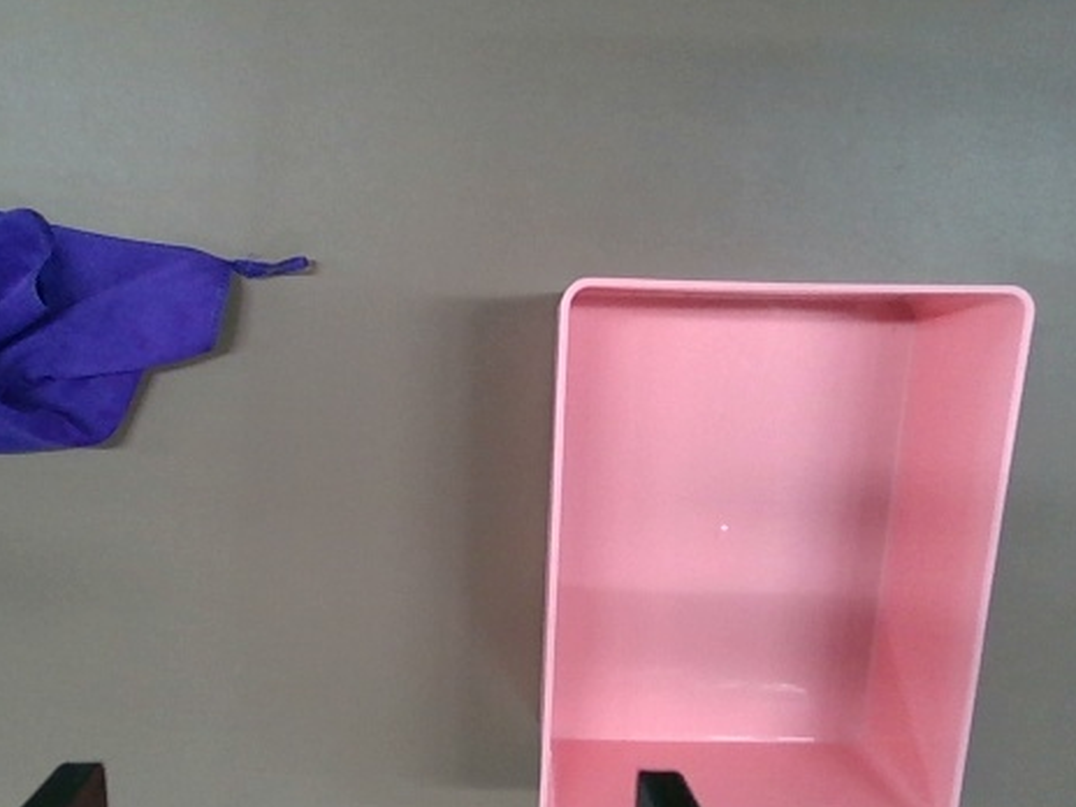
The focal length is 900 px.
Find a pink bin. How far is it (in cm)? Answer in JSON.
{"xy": [782, 462], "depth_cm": 57.0}
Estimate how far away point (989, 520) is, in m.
0.483
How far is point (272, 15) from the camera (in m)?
0.521
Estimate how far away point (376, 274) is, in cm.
55.2
